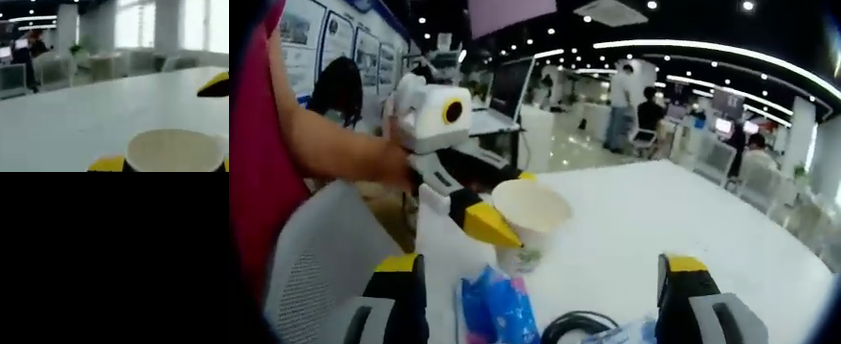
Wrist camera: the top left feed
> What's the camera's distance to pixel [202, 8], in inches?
92.0
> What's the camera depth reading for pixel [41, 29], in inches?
225.1
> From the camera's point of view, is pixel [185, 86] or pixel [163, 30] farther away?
pixel [163, 30]
